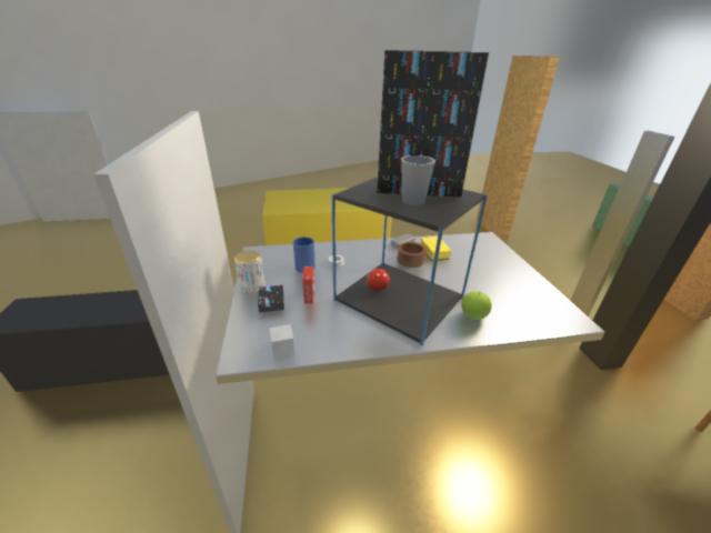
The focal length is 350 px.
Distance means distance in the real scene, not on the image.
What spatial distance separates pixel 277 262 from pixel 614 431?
163.7 centimetres

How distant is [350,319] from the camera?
944mm

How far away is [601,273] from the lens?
2018 millimetres

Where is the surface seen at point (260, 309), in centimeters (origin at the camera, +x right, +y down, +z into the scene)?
(-26.1, 11.8, 95.4)

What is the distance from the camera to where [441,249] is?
1.214m

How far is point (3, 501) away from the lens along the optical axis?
125.2 centimetres

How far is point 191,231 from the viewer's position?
887 mm

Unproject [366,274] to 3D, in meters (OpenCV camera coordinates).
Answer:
(0.034, 0.027, 1.111)

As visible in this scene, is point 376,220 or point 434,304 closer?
point 434,304

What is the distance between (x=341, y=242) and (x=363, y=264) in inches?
7.03

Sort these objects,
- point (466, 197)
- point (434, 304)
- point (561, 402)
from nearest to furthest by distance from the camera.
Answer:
point (466, 197) < point (434, 304) < point (561, 402)

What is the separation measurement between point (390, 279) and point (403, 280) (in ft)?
0.137

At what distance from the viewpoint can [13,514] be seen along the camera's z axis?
1217 millimetres

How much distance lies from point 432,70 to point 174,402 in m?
1.699

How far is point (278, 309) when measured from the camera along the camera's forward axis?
3.168 feet

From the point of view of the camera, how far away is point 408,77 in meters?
0.721

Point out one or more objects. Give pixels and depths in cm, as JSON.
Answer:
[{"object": "sponge", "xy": [431, 248], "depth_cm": 122.0}, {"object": "block", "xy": [282, 340], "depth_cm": 80.1}, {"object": "box", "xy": [271, 299], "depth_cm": 96.7}]

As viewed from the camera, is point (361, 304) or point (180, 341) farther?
point (361, 304)
